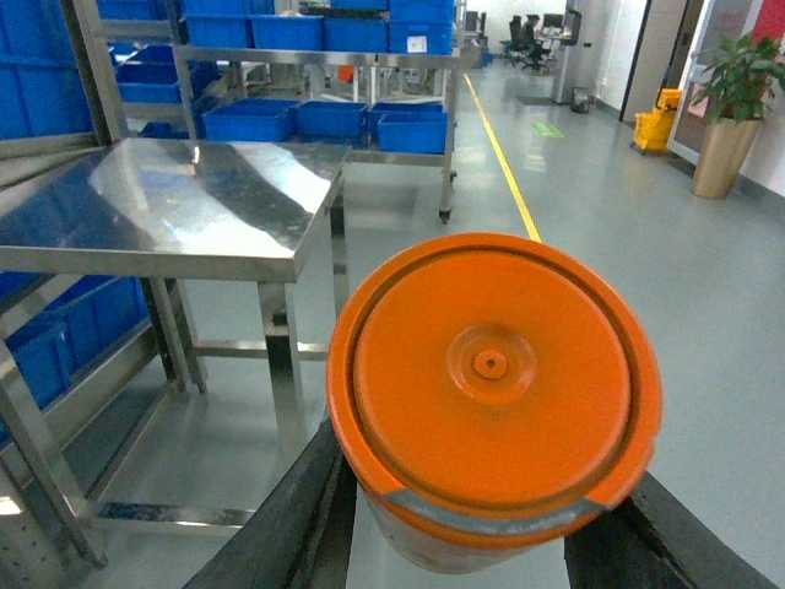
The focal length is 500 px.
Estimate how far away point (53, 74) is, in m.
1.02
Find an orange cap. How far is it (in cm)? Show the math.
Location: (494, 379)
Edges: (328, 375), (658, 375)
Size in pixels = 658 − 328 = 330 px
Real size ≈ 4.6 cm
Distance = focal length × real size / size in pixels = 500 × 4.6 / 330 = 7.0 cm
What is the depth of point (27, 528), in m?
0.90
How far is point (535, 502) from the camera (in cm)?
6.4
